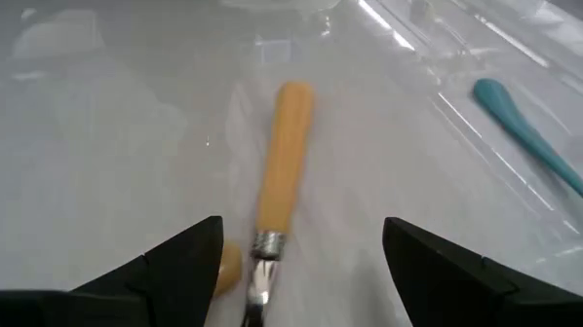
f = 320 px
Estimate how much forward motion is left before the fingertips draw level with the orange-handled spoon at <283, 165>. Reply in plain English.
The gripper's remaining advance to be level with the orange-handled spoon at <283, 165> is 31 millimeters.
